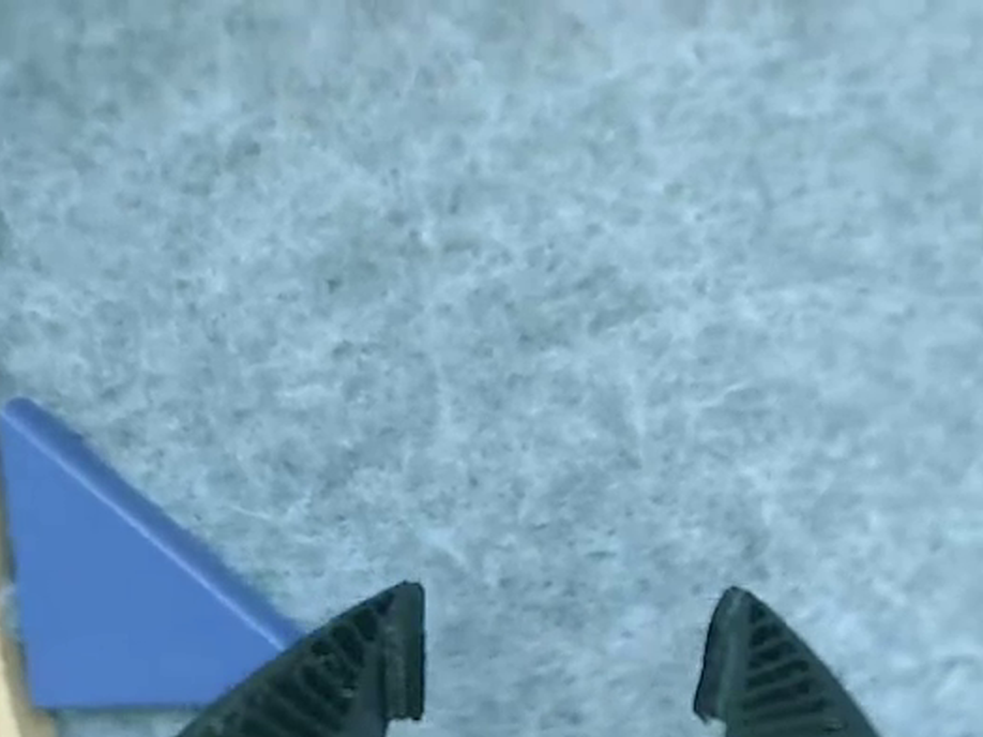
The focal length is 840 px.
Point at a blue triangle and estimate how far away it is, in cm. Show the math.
Location: (102, 584)
Edge pixels: (26, 666), (159, 510)
Span in pixels = √((159 − 26)² + (666 − 510)²) = 205 px
Actual span ≈ 3.0 cm
Depth = focal length × actual span ÷ span in pixels = 840 × 3.0 ÷ 205 = 12.3 cm
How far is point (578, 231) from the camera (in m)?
0.12
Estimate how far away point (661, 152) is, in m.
0.12
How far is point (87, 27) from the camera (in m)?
0.12
